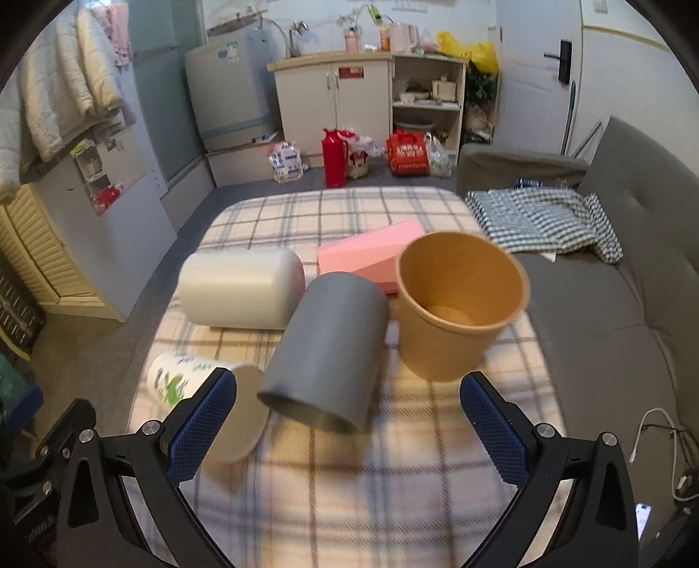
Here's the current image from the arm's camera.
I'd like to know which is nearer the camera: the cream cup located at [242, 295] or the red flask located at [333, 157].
That would be the cream cup.
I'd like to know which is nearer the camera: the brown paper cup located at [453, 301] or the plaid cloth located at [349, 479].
That would be the plaid cloth.
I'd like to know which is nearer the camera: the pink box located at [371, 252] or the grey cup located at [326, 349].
That would be the grey cup.
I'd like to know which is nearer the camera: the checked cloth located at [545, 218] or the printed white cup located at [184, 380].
That would be the printed white cup.
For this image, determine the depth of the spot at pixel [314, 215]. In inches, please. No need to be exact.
I'd estimate 14 in.
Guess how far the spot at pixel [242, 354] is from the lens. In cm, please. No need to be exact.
The depth is 23 cm.
